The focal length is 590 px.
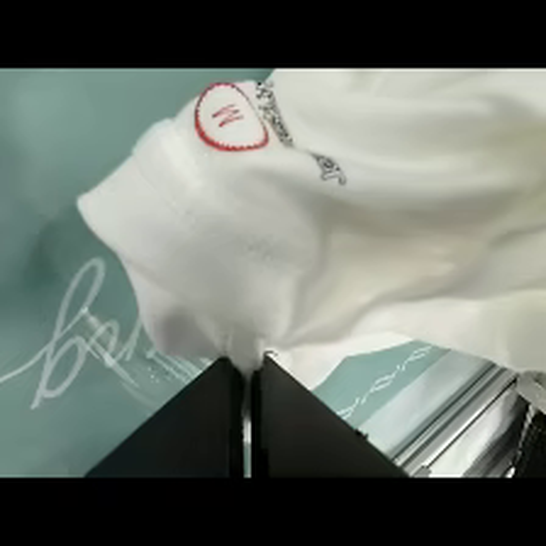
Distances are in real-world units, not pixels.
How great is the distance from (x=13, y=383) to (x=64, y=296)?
0.027 metres

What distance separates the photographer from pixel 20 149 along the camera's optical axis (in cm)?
13.8

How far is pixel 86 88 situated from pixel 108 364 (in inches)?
3.20

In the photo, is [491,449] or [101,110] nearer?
[101,110]

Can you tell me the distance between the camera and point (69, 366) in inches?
6.66

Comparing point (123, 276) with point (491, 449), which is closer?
point (123, 276)

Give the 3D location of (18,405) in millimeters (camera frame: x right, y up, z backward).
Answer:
(-65, -34, -162)

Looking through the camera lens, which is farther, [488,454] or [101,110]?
[488,454]

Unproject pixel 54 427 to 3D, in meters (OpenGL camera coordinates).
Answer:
(-0.059, -0.043, -0.174)

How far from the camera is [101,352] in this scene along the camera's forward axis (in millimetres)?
175

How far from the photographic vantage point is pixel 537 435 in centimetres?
50.6

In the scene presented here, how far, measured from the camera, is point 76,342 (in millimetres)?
168

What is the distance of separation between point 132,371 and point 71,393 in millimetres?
21

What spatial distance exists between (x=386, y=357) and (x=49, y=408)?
18.6 cm

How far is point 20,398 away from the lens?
0.530 ft

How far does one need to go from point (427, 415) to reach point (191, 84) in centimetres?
29.2

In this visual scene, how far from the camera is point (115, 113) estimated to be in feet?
0.495

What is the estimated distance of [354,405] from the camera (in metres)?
0.303

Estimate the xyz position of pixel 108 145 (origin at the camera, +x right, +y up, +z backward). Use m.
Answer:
(-0.038, 0.036, -0.153)

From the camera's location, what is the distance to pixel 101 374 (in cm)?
17.9
